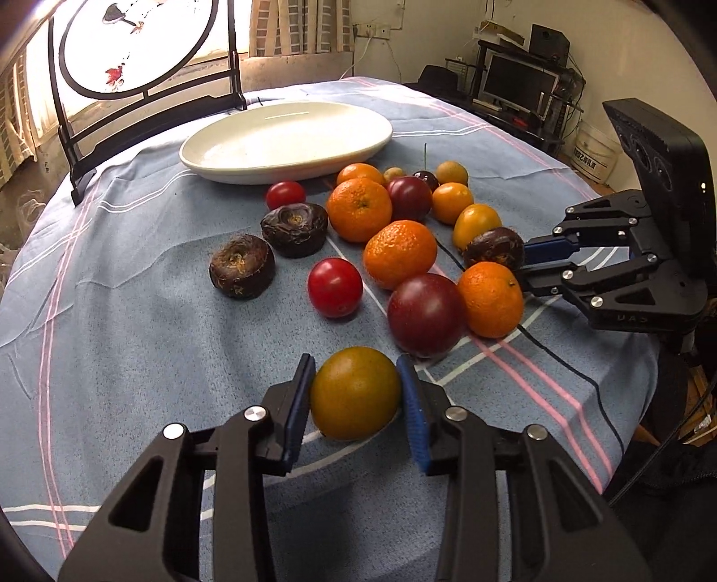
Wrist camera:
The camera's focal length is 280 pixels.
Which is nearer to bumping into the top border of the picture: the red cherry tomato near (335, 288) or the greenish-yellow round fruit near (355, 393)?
The red cherry tomato
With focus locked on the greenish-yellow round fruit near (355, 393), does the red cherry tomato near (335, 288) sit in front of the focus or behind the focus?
Behind the focus
